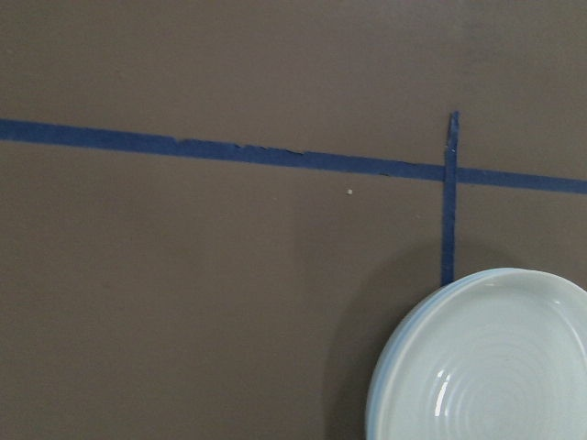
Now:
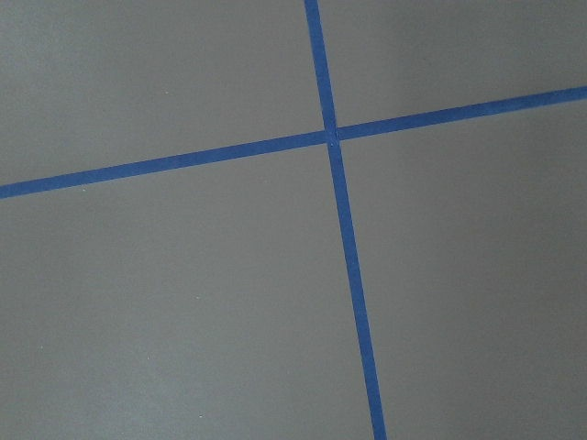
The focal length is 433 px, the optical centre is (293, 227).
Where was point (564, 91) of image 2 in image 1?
[73, 124]
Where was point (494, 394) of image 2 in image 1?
out of view
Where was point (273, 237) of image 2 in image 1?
out of view
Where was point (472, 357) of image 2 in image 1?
out of view
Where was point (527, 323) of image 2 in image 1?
out of view
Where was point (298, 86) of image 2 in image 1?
out of view
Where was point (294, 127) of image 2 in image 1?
out of view
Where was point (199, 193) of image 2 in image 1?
out of view
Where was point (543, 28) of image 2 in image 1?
[56, 22]
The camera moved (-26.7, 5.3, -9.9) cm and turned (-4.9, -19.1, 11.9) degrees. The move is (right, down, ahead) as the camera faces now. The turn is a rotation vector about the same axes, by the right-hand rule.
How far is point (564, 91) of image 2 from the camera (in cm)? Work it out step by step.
Match in image 1: (73, 124)
Lens distortion: small
Corrected for the turn = (73, 124) rotated by (4.9, 19.1, -11.9) degrees = (212, 127)
Disparity in x = 212 - 564 = -352 px
Pixels from centre = 212 - 293 = -81 px
Depth = (focal length * move right - pixels from centre * move ahead) / disparity = (433 * (-26.7) - (-81) * (-9.9)) / (-352) = (-11561.1 - 801.9) / (-352) = -12363 / (-352) = 35.1 cm
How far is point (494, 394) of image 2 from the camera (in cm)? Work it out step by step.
Match in image 1: out of view, so can't triangulate
Depth ≈ 37.4 cm
